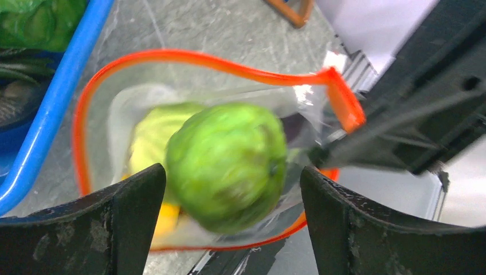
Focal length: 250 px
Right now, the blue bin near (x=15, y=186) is 18cm from the gripper tips.
